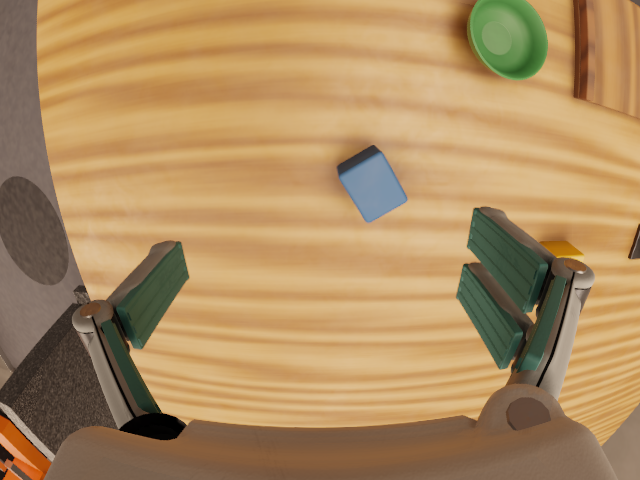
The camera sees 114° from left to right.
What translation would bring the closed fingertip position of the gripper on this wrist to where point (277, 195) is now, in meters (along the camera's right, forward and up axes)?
(-0.051, 0.232, 0.058)

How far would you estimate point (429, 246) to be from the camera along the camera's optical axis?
1.279ft

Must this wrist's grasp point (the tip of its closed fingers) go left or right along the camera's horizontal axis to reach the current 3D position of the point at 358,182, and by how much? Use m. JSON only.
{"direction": "right", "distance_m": 0.035}

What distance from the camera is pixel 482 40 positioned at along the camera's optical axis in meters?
0.273

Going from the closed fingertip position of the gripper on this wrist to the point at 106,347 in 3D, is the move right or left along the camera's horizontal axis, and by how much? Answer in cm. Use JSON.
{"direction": "left", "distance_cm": 5.8}

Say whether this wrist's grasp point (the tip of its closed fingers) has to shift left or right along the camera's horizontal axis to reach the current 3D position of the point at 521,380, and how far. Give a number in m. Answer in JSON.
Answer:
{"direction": "right", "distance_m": 0.036}

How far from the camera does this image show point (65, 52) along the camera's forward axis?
272 mm

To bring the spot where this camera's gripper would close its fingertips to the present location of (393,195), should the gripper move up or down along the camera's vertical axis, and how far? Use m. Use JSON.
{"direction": "up", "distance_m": 0.051}

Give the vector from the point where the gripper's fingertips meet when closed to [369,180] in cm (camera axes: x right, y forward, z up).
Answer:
(4.6, 17.3, 6.5)

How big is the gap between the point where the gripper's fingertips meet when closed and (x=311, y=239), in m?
0.257

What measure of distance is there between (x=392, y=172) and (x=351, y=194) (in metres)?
0.046

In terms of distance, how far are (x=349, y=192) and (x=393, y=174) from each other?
47mm

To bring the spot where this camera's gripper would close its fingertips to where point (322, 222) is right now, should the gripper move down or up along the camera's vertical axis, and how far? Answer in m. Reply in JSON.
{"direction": "up", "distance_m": 0.028}

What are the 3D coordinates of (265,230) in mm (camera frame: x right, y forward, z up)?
(-65, 381, 11)

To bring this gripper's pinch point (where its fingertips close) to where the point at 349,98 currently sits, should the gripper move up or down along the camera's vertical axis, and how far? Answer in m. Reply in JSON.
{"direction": "up", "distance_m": 0.157}

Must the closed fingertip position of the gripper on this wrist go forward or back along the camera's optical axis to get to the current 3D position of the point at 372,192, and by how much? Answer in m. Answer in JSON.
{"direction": "forward", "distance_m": 0.178}

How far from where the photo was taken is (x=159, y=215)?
1.223 feet

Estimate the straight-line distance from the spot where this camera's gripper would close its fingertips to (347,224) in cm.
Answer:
25.1

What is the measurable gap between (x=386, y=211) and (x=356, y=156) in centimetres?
6.6

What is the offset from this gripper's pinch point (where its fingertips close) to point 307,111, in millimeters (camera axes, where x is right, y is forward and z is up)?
(-15, 191, 144)
